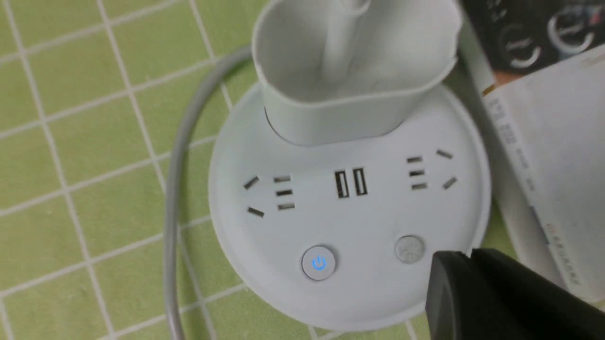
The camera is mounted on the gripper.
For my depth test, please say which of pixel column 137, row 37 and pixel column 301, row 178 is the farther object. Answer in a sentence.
The more distant is pixel column 137, row 37.
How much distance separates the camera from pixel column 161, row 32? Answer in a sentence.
Pixel column 161, row 32 sits about 24.2 cm away.
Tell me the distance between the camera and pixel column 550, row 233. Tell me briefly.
Roughly 20.1 cm.
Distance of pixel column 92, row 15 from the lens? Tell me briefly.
Roughly 24.2 cm.
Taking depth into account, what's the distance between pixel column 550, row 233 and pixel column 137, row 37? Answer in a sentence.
I get 23.8 cm.
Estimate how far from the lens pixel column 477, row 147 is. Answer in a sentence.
That's 21.1 cm.
